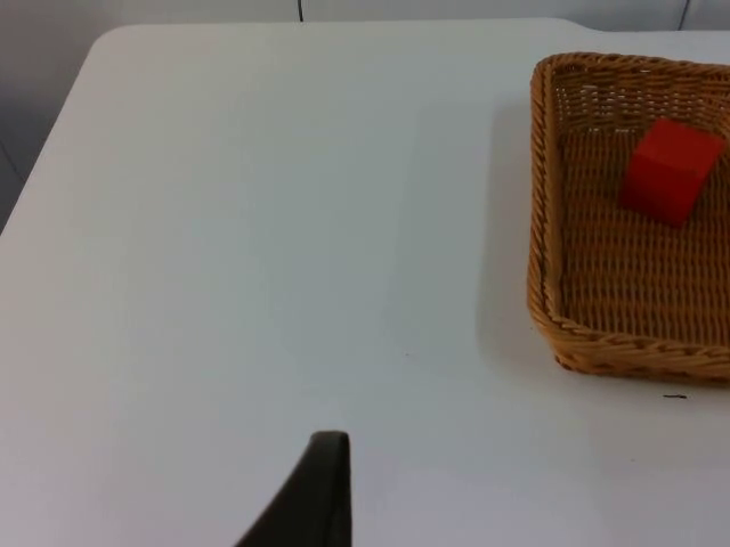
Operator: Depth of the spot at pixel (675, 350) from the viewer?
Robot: 15.2 in
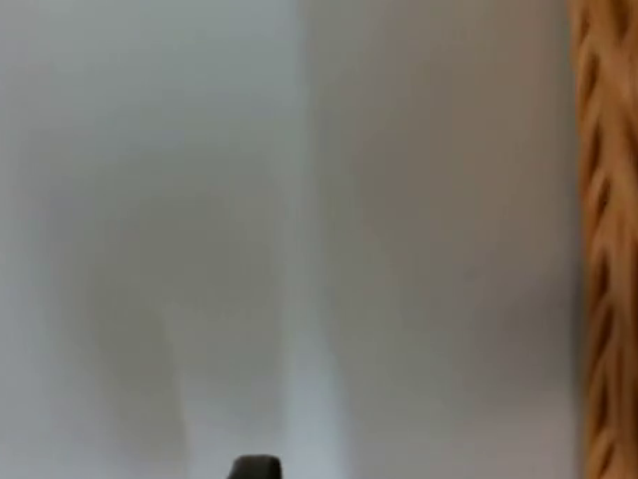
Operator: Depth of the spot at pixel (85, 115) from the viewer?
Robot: 4.8 in
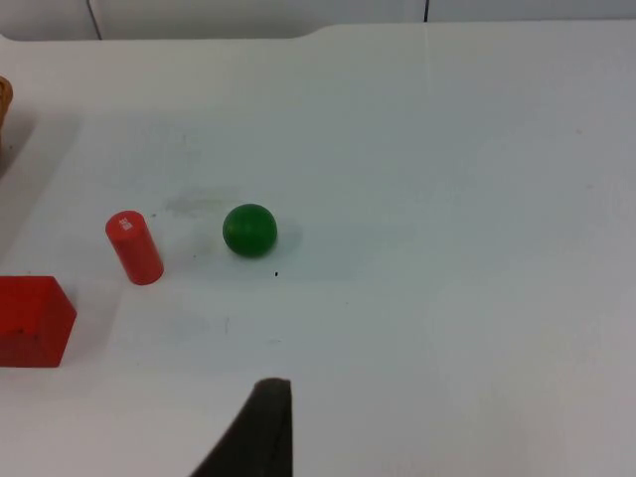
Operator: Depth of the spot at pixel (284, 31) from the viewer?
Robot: 29.2 in
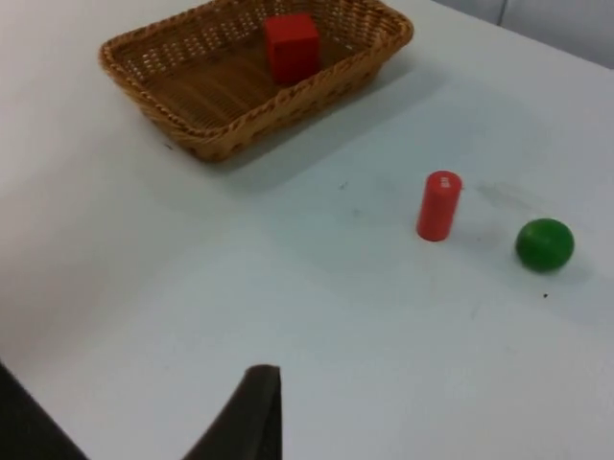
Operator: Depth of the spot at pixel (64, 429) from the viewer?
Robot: 15.6 in
